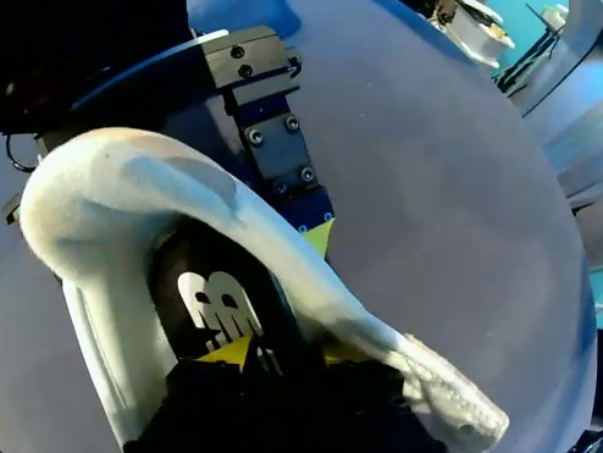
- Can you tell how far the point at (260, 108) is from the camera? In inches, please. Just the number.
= 3.2
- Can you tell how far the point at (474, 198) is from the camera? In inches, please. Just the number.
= 6.8
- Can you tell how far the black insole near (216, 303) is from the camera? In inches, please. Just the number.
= 4.0
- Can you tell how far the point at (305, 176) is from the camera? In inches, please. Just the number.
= 3.7
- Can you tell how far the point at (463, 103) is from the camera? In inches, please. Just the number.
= 8.0
